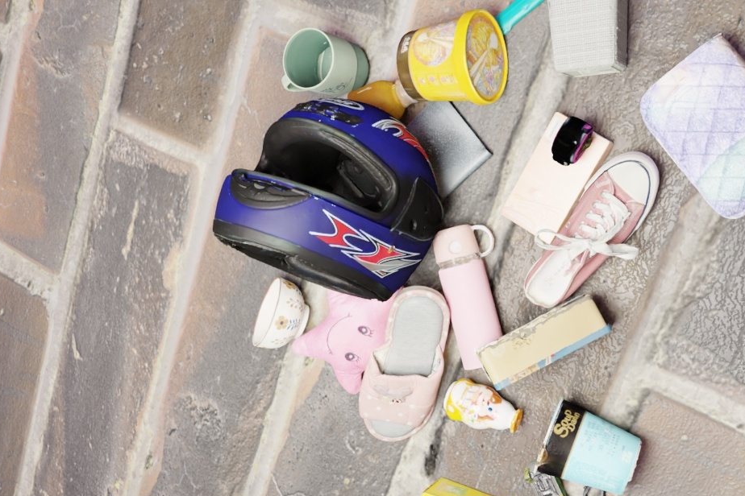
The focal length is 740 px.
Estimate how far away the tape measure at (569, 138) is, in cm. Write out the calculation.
Edge pixels: (583, 120), (558, 163)
Actual size parallel to the image plane ≈ 6.3 cm
Size in pixels = √((583 − 558)² + (163 − 120)²) = 50 px
Depth = focal length × actual size ÷ size in pixels = 740 × 6.3 ÷ 50 = 93.2 cm
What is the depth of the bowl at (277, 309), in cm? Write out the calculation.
Edge pixels: (289, 280), (267, 349)
Actual size parallel to the image plane ≈ 11.2 cm
Size in pixels = √((289 − 267)² + (349 − 280)²) = 72 px
Depth = focal length × actual size ÷ size in pixels = 740 × 11.2 ÷ 72 = 115.1 cm
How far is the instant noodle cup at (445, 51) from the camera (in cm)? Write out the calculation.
Edge pixels: (396, 58), (508, 58)
Actual size parallel to the image plane ≈ 14.9 cm
Size in pixels = 508 − 396 = 112 px
Depth = focal length × actual size ÷ size in pixels = 740 × 14.9 ÷ 112 = 98.4 cm
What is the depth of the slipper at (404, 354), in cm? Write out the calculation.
Edge pixels: (426, 286), (385, 441)
Actual size parallel to the image plane ≈ 22.9 cm
Size in pixels = √((426 − 385)² + (441 − 286)²) = 160 px
Depth = focal length × actual size ÷ size in pixels = 740 × 22.9 ÷ 160 = 105.9 cm
